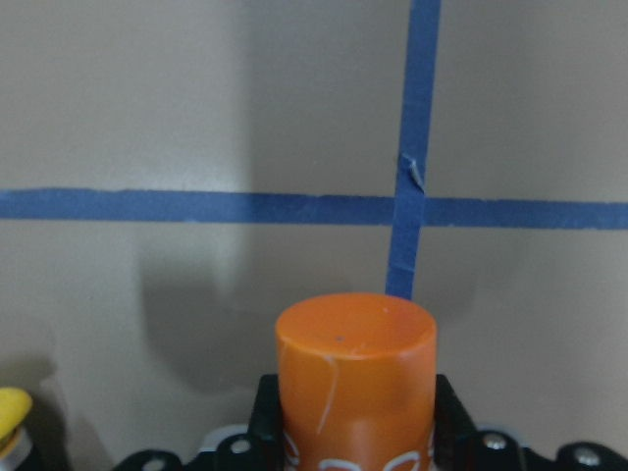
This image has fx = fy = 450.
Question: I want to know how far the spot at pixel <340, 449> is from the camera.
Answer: 12.4 centimetres

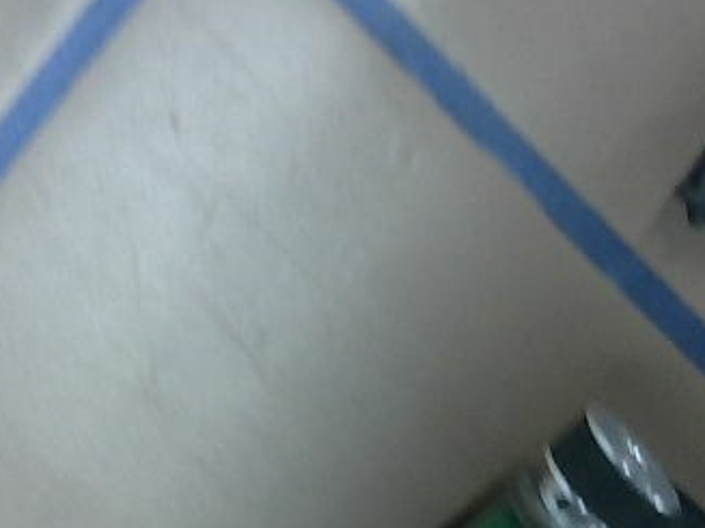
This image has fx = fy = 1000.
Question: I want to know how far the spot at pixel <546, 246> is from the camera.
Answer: 27.9 centimetres

